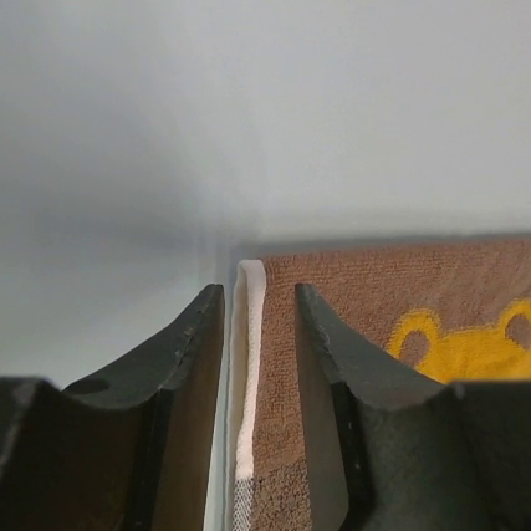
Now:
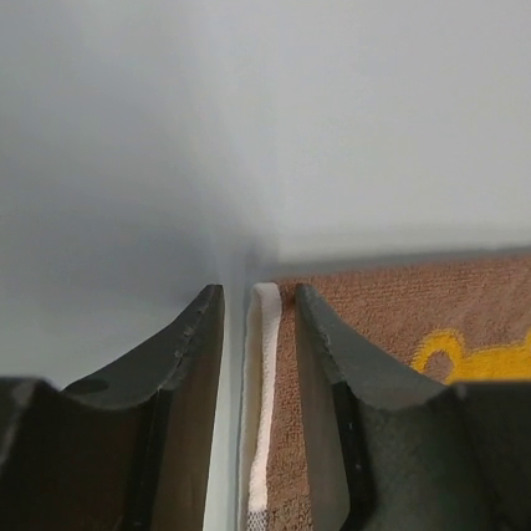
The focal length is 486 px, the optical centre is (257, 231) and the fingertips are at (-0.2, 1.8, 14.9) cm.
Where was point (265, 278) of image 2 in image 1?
[250, 256]
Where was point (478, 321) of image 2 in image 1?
[452, 302]
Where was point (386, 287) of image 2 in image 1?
[364, 266]
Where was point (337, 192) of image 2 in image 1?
[316, 178]
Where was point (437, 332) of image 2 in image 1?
[413, 312]
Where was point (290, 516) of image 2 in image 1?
[275, 486]
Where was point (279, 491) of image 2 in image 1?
[264, 461]
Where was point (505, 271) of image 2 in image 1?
[477, 254]
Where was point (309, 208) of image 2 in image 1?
[289, 192]
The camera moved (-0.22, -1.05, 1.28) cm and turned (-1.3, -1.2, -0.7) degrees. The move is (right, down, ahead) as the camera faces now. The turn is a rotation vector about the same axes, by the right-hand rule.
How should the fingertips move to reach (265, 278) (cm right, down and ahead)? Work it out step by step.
In image 1: (250, 256)
Lens distortion: small
Corrected for the turn = (250, 256) rotated by (1.3, 1.2, 0.7) degrees = (260, 245)
Parallax in y = 245 − 278 = -33 px
Pixels from centre = 245 − 231 = 14 px
Depth = (focal length × move down − pixels from centre × move ahead) ÷ parallax = (486 × (-1.05) − 14 × 1.28) ÷ (-33) = (-510.3 − 17.92) ÷ (-33) = -528.22 ÷ (-33) = 16.0 cm
Right of the camera = (x − centre x) × depth ÷ focal length = (265 − 257) × 16.0 ÷ 486 = 0.3 cm
Down from the camera = (y − centre y) × depth ÷ focal length = (278 − 231) × 16.0 ÷ 486 = 1.5 cm
Offset = (right, down, depth) − fingertips = (0.3, 1.5, 16.0) − (-0.2, 1.8, 14.9) = (0.5, -0.3, 1.1) cm
Between the fingers? maybe
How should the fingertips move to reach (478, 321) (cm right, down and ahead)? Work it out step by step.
In image 1: (452, 302)
Lens distortion: small
Corrected for the turn = (452, 302) rotated by (1.3, 1.2, 0.7) degrees = (462, 294)
Parallax in y = 294 − 321 = -27 px
Pixels from centre = 294 − 231 = 63 px
Depth = (focal length × move down − pixels from centre × move ahead) ÷ parallax = (486 × (-1.05) − 63 × 1.28) ÷ (-27) = (-510.3 − 80.64) ÷ (-27) = -590.94 ÷ (-27) = 21.9 cm
Right of the camera = (x − centre x) × depth ÷ focal length = (478 − 257) × 21.9 ÷ 486 = 10.0 cm
Down from the camera = (y − centre y) × depth ÷ focal length = (321 − 231) × 21.9 ÷ 486 = 4.1 cm
Offset = (right, down, depth) − fingertips = (10.0, 4.1, 21.9) − (-0.2, 1.8, 14.9) = (10.2, 2.3, 7.0) cm
Between the fingers? no
